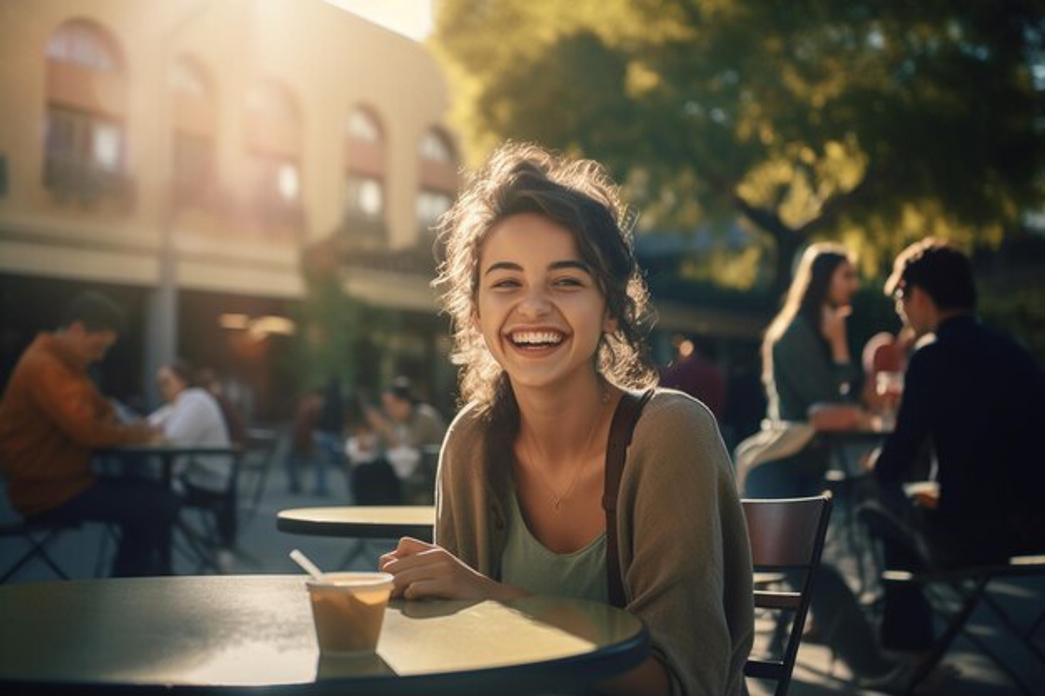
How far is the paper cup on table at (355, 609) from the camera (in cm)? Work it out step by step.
Endpoints: (305, 585), (393, 585)
Actual span ≈ 11.8 cm
Span in the image = 393 - 305 = 88 px
Focal length ≈ 1260 px
Distance from the camera = focal length * actual span / span in the image = 1260 * 11.8 / 88 = 169.0 cm
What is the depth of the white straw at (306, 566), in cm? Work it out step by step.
Endpoints: (291, 550), (321, 579)
Actual span ≈ 6.8 cm
Span in the image = sqrt((321 - 291)^2 + (579 - 550)^2) = 42 px
Distance from the camera = focal length * actual span / span in the image = 1260 * 6.8 / 42 = 204.0 cm
